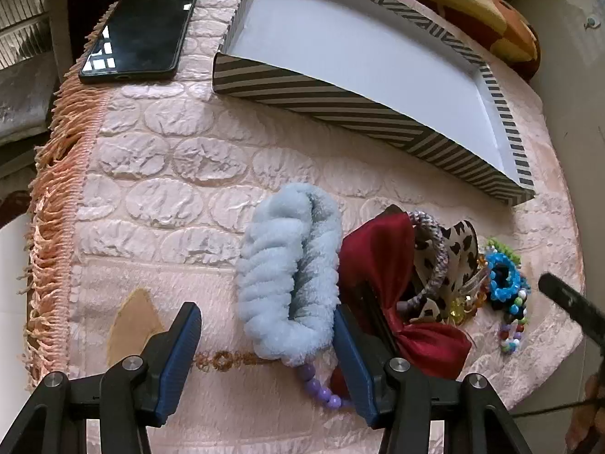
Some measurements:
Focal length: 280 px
Estimate the light blue fluffy scrunchie's real width, not how big it looks in the image. I need it in m. -> roughly 0.043 metres
For the light blue fluffy scrunchie and the black phone, whose distance to the camera is larger? -> the black phone
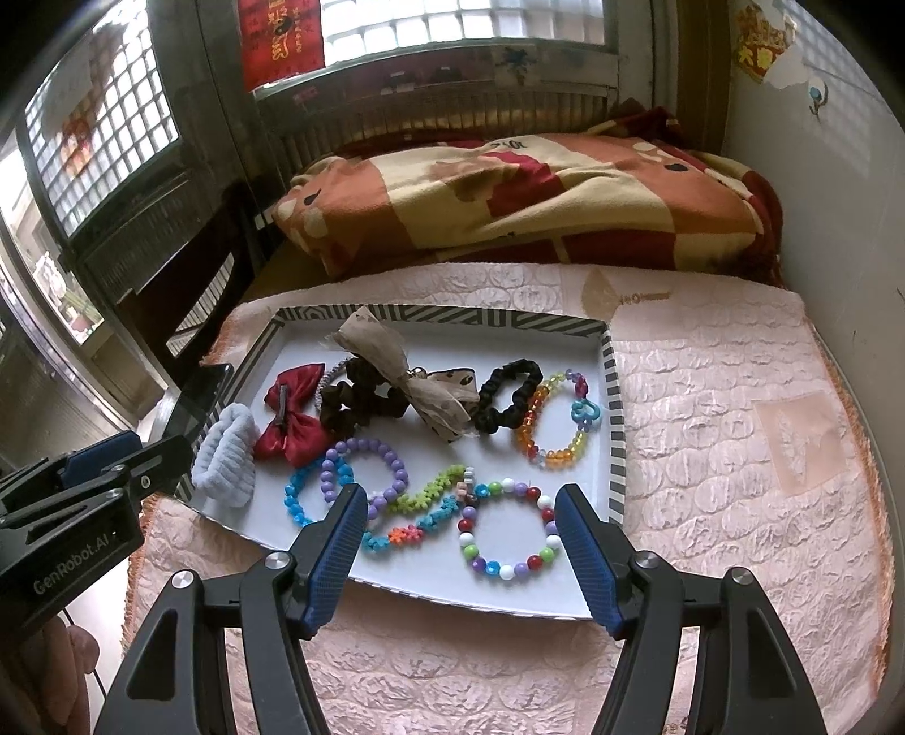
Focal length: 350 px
Estimate the black scrunchie seen at (488, 419)'s real width, not how big it looks in the image. I need it in m. -> roughly 0.038 metres
